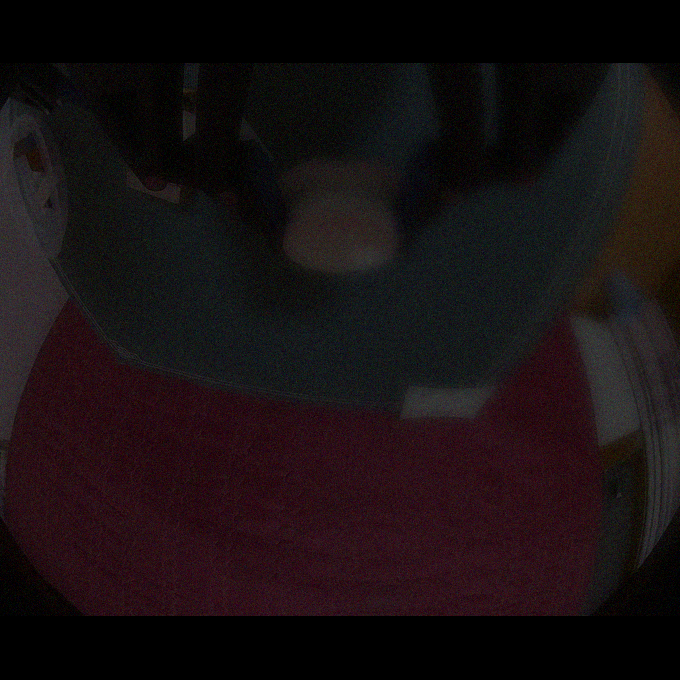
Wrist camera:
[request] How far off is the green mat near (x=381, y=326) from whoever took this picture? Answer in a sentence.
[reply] The distance between the lens and the green mat near (x=381, y=326) is 27 centimeters.
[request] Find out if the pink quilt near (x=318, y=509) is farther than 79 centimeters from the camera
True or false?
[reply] False
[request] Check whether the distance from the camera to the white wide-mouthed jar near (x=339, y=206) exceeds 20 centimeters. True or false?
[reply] False
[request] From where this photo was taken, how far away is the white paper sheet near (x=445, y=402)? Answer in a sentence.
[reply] From the look of it, the white paper sheet near (x=445, y=402) is 38 centimeters from the camera.
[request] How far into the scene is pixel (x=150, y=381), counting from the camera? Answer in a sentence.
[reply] From the look of it, pixel (x=150, y=381) is 45 centimeters from the camera.
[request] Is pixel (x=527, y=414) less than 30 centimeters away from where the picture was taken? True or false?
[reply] False
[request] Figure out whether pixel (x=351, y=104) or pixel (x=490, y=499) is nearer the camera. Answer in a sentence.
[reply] Between pixel (x=351, y=104) and pixel (x=490, y=499), the nearer to the camera turns out to be pixel (x=351, y=104).
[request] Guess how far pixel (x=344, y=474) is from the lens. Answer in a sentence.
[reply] From the lens, pixel (x=344, y=474) is about 38 centimeters away.
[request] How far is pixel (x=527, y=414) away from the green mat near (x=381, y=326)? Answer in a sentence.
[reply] distance from pixel (x=527, y=414) to the green mat near (x=381, y=326) is roughly 43 centimeters
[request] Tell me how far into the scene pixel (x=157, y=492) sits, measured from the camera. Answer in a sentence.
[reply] Pixel (x=157, y=492) is at a depth of 31 centimeters.
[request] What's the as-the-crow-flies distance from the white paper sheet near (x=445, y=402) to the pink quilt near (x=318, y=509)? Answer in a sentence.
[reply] As the crow flies, the white paper sheet near (x=445, y=402) to the pink quilt near (x=318, y=509) is 27 centimeters.
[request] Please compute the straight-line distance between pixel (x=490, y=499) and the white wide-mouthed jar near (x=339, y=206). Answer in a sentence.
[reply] The 3D distance between pixel (x=490, y=499) and the white wide-mouthed jar near (x=339, y=206) comes to 52 centimeters.
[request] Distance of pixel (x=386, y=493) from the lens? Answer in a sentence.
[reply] The distance from the camera to pixel (x=386, y=493) comes out to 36 centimeters.
